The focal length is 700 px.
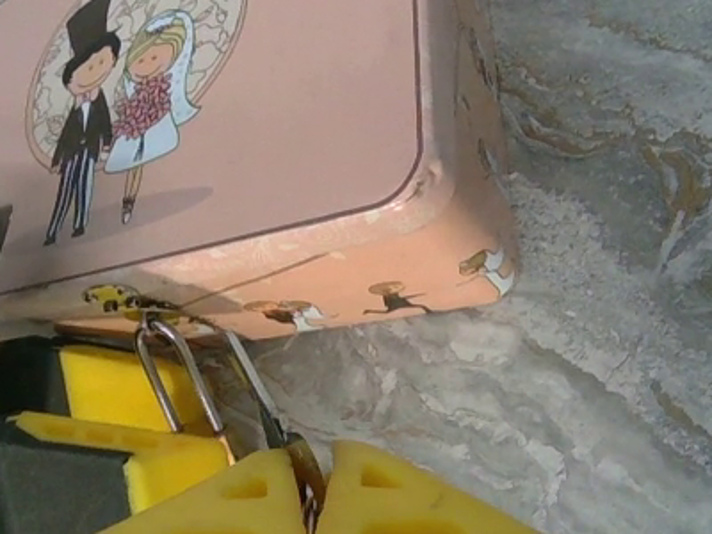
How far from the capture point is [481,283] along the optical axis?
231 mm

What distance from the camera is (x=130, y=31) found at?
0.26 m

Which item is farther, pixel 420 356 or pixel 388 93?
pixel 420 356

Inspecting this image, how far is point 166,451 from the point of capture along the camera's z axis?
19.8 centimetres

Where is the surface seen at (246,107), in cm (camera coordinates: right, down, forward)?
(-3.3, -4.8, 20.7)

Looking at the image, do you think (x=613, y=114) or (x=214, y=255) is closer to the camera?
(x=214, y=255)

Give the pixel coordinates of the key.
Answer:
(257, 394)

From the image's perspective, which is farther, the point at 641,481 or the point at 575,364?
the point at 575,364

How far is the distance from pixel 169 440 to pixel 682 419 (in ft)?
0.49

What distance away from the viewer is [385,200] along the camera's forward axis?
171 millimetres

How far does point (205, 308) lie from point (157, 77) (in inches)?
3.26

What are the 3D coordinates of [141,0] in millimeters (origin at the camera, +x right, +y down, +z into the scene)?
(-83, -103, 258)

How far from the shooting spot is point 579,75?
26.6cm

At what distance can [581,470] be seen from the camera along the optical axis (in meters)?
0.22

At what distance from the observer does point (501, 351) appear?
0.798 ft

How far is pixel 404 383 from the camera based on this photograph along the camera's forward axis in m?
0.26

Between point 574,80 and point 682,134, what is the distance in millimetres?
46

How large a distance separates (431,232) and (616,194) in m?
0.09
